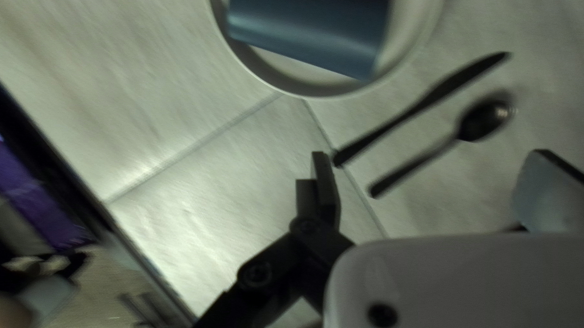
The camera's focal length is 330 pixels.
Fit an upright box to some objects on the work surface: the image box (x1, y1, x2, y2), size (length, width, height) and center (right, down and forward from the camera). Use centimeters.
- black spoon: [370, 101, 511, 198], [18.2, 3.4, 2.2], [17.3, -1.7, 40.0] cm

